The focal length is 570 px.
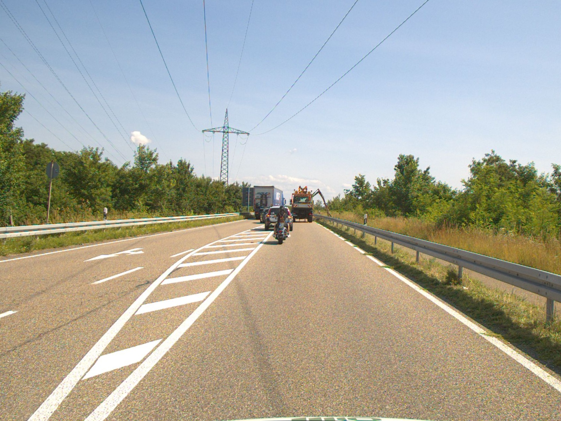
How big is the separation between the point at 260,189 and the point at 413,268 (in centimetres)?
5763

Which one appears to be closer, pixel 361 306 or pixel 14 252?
pixel 361 306

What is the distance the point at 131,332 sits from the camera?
22.9 ft

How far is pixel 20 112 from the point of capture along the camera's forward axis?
24.1 meters

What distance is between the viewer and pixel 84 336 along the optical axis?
670 cm

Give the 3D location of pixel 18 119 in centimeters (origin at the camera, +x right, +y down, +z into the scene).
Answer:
(-1253, -414, 2764)

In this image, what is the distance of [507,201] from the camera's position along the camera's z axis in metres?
27.0

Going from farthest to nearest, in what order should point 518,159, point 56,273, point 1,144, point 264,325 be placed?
point 518,159
point 1,144
point 56,273
point 264,325

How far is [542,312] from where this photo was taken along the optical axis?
24.8 feet

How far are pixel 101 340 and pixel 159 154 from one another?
42.4 meters

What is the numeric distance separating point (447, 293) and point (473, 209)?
2036 cm

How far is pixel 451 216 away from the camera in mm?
26723

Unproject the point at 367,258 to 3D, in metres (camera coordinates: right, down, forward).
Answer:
(2.65, 1.40, 17.20)

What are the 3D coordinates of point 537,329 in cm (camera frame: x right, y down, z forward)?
(315, 139, 682)

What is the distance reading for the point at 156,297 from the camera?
9.58m

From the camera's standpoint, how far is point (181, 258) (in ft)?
54.2

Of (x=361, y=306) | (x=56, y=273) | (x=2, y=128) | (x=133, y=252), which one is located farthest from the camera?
(x=2, y=128)

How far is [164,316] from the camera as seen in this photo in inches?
311

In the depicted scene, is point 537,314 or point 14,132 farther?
point 14,132

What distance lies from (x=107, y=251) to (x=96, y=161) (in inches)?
902

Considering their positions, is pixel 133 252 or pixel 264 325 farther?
pixel 133 252

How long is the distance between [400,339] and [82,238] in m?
17.8

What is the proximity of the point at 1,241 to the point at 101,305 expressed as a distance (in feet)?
32.6
